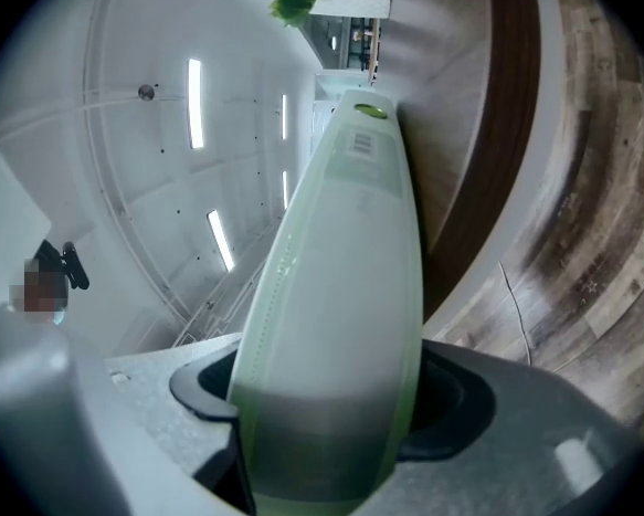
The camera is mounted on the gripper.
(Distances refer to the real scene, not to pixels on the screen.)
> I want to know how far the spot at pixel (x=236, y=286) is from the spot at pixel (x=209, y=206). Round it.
2.1 m.
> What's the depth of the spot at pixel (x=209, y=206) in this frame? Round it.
3.2 m.
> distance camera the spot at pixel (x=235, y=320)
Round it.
3.6 m.
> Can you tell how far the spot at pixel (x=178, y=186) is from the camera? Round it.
2.3 m.
